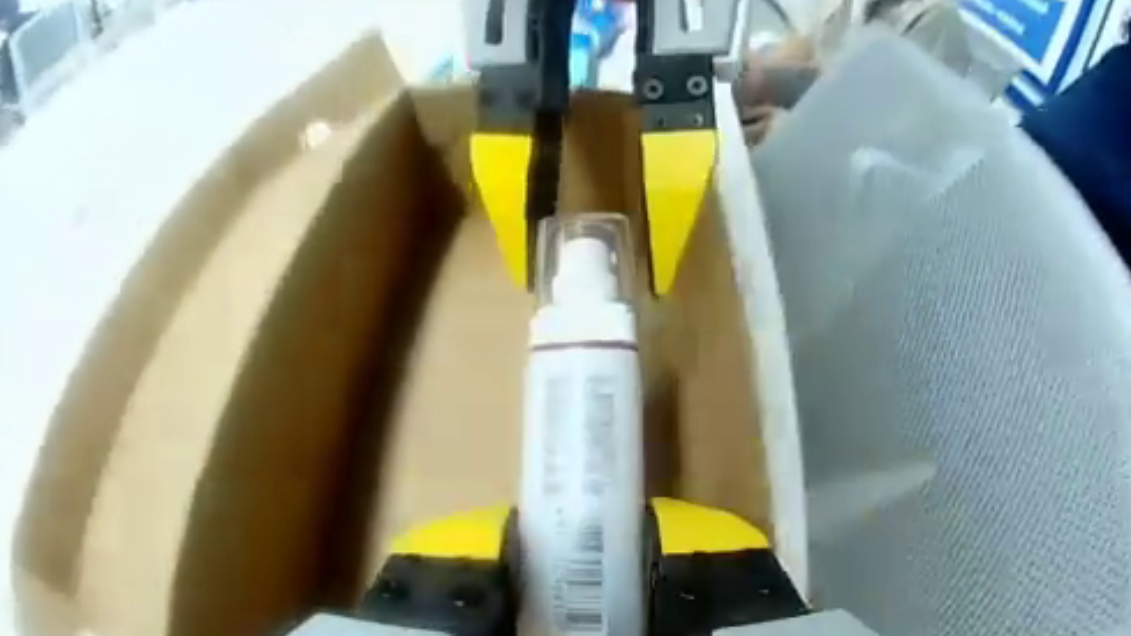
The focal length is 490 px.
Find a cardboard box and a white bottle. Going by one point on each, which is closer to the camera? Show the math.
Cardboard box: pixel (294, 387), depth ~ 15.0 cm
White bottle: pixel (581, 570), depth ~ 9.2 cm
Depths: 9.2 < 15.0
Answer: white bottle
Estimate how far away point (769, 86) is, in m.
1.009
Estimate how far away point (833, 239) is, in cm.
29.9
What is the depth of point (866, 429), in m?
0.225
